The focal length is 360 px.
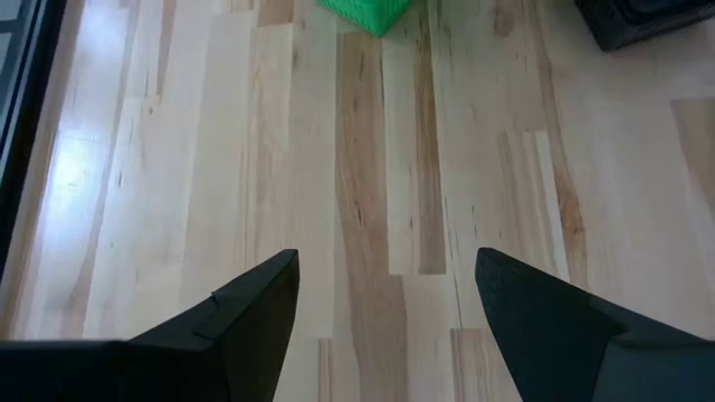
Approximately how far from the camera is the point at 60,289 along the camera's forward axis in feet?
1.07

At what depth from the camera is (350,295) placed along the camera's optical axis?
0.28 m

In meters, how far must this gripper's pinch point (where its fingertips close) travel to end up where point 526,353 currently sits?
0.04

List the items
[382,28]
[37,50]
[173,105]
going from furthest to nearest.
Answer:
[37,50] → [173,105] → [382,28]

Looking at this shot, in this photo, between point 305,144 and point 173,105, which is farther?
point 173,105

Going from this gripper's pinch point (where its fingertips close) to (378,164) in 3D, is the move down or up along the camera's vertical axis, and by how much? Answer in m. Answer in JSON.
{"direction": "up", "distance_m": 0.053}

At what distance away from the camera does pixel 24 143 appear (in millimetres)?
369

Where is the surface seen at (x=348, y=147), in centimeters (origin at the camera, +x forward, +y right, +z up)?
(31.7, -1.1, 4.9)

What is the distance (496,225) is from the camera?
28.2 cm

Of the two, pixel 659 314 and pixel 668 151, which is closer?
pixel 659 314

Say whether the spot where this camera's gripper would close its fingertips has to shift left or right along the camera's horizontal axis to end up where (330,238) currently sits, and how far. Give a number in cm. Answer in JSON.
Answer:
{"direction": "left", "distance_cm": 3.5}

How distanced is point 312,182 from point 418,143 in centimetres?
9.7

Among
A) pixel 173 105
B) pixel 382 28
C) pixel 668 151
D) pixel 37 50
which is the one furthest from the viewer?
pixel 37 50

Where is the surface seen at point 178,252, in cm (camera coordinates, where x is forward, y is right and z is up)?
(31.7, -16.0, -4.3)

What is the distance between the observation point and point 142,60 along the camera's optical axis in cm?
37.7

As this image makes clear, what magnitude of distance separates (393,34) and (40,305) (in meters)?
0.41

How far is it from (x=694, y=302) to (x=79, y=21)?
2.080 ft

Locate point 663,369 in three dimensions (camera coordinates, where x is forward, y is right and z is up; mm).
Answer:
(50, 42, -23)

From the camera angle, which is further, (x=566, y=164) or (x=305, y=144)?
(x=305, y=144)

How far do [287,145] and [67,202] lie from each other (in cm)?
22.6

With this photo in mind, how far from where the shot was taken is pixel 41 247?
1.115ft

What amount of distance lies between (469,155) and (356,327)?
6.52 inches

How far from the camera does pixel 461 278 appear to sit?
10.86 inches

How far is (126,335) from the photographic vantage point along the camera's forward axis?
1.002 ft

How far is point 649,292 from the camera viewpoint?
25.4 centimetres

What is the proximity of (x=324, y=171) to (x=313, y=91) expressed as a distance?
8.1 centimetres

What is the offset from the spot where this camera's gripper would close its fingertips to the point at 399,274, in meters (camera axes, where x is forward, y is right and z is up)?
(0.174, 0.021, -0.036)
